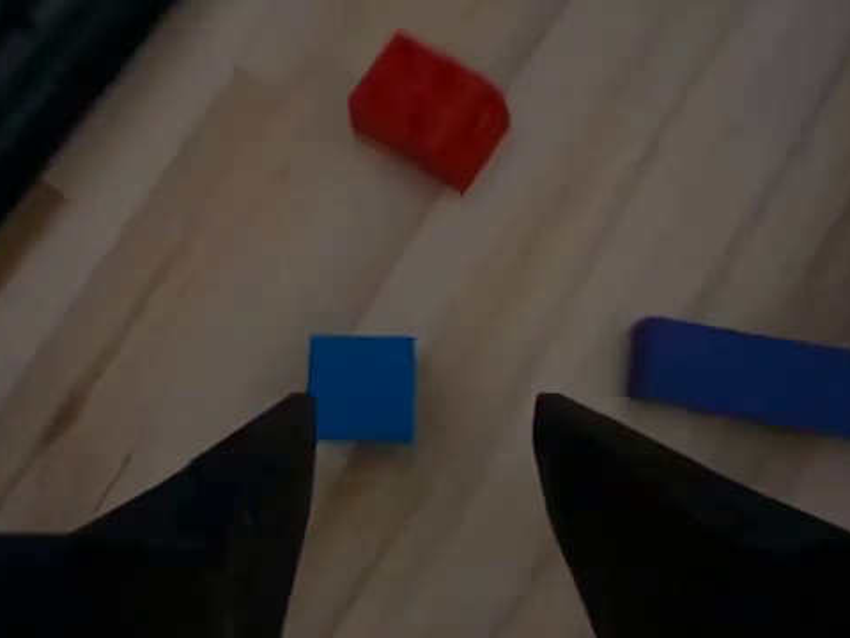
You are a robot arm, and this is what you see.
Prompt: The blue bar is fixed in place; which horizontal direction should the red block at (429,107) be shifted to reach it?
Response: Right.

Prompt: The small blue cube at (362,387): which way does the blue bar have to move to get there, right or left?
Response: Left.

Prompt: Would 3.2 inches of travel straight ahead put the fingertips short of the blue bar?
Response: Nope.

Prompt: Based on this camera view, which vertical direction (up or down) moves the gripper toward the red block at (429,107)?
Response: Up.

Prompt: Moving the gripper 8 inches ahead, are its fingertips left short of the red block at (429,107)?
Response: Nope.

